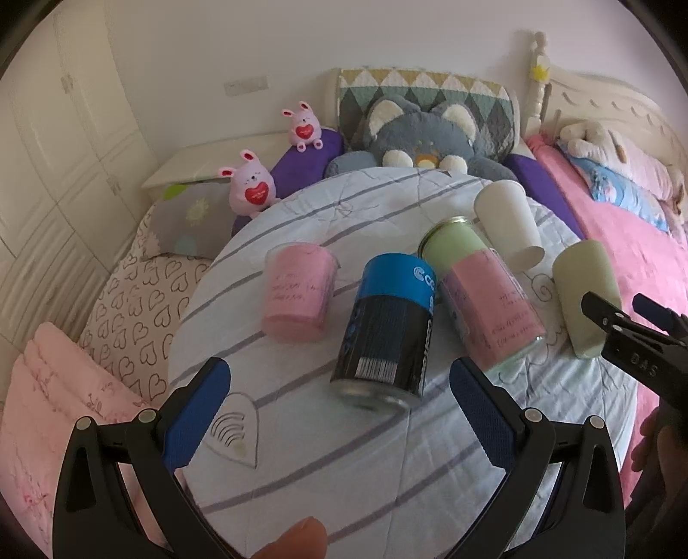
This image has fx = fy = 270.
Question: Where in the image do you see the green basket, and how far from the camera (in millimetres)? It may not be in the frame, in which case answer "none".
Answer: none

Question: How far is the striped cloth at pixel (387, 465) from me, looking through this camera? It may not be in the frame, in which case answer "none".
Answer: around 162 mm

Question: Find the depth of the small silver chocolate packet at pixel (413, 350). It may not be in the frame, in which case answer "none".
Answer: none

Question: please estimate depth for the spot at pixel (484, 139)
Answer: around 730 mm

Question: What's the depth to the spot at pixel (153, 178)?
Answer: around 1155 mm

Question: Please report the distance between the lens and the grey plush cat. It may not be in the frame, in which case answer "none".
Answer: around 703 mm

